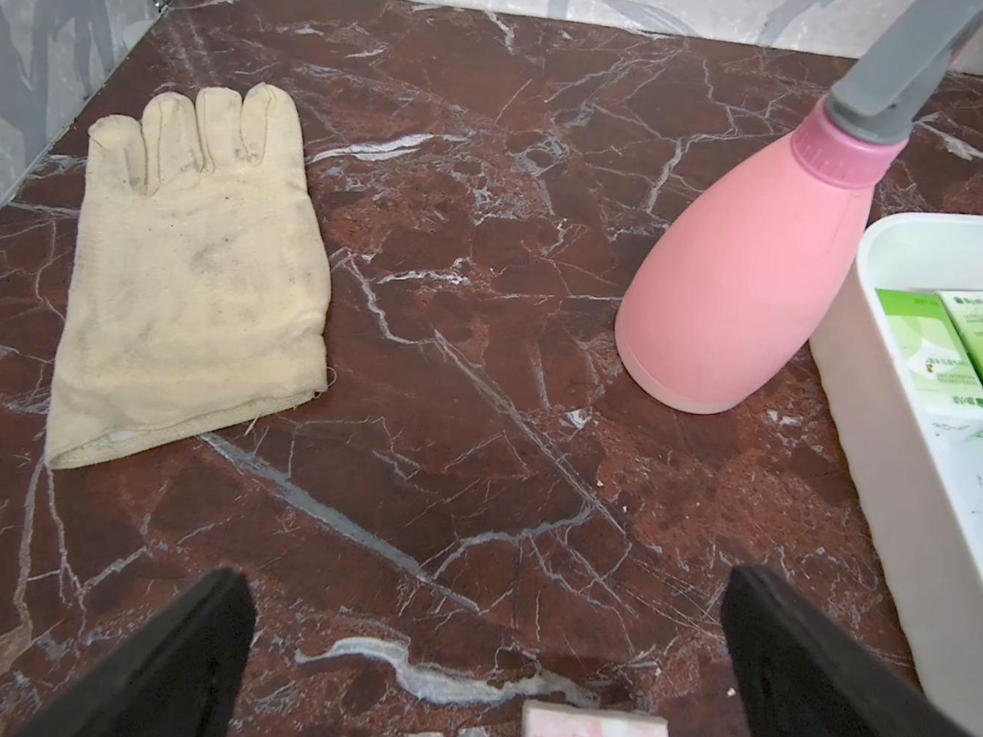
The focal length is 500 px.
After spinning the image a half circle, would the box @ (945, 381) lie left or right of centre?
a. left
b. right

a. left

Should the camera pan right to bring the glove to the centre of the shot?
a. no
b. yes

a. no

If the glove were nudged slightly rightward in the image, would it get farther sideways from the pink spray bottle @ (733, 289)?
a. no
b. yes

a. no

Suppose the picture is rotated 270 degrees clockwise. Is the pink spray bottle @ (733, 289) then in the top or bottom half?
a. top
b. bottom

a. top

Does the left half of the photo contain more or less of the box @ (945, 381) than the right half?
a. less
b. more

a. less

